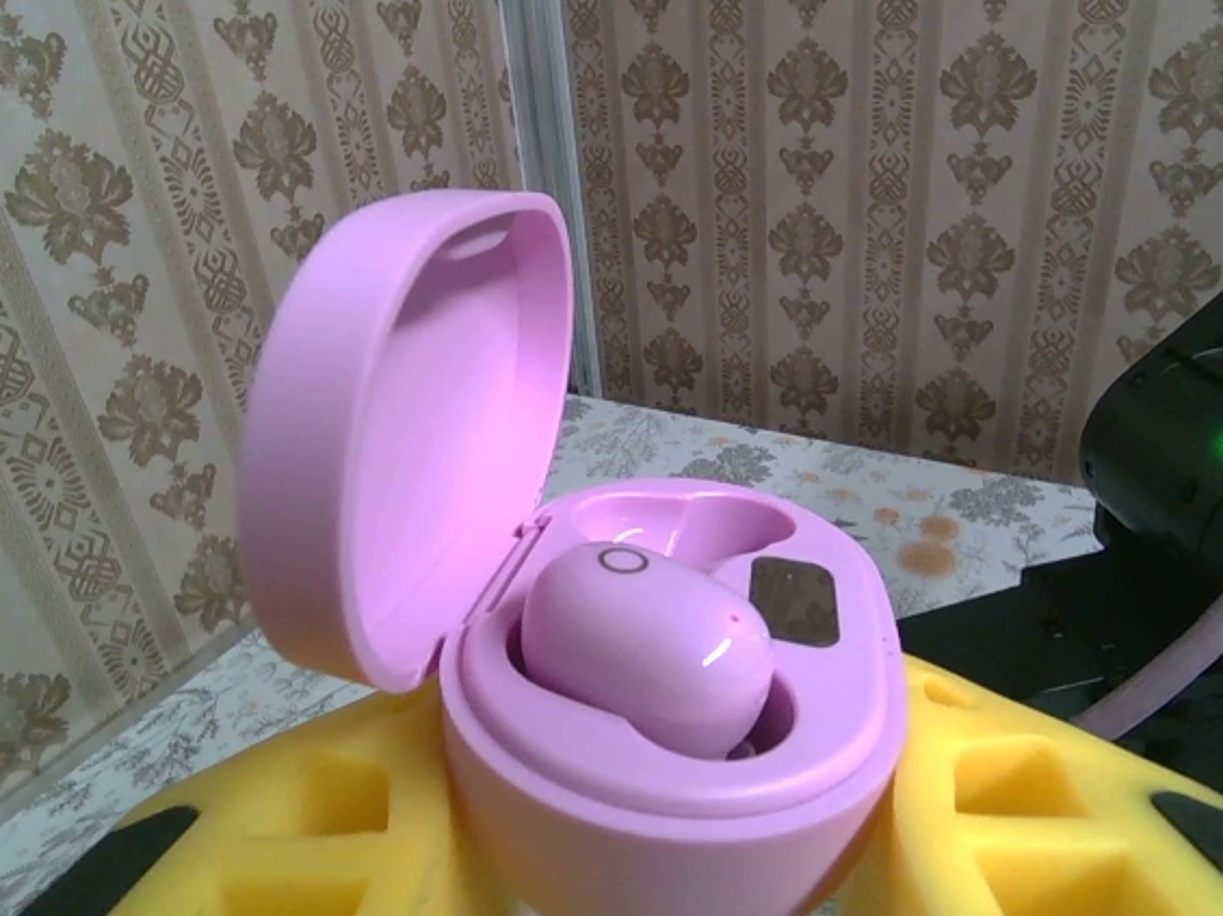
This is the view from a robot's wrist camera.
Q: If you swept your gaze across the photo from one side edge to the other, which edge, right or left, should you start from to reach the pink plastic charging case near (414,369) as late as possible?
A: right
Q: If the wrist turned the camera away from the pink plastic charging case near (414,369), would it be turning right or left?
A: right
